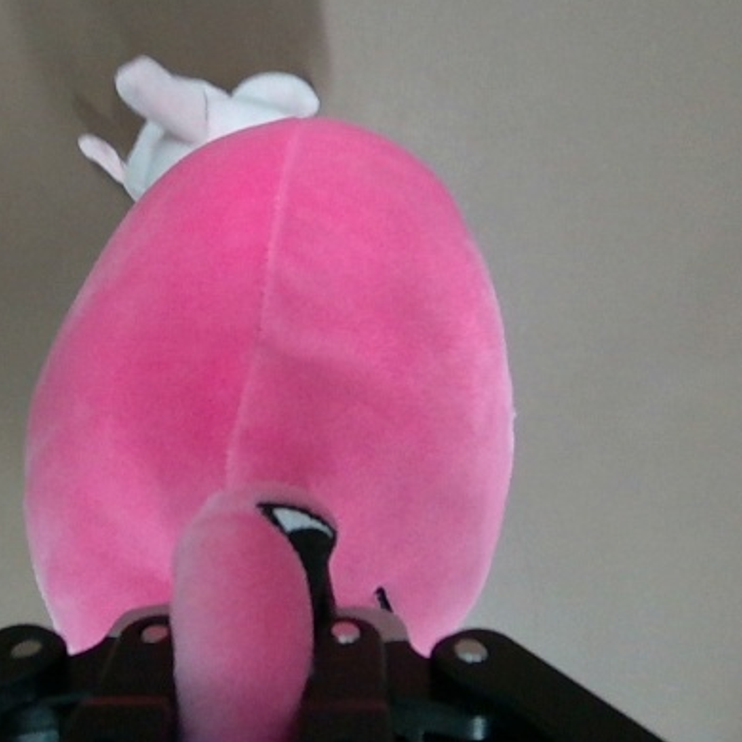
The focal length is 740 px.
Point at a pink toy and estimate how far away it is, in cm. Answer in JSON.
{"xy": [282, 337], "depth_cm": 17.2}
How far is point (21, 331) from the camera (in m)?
0.521
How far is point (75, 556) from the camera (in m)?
0.175
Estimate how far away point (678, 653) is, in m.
0.752
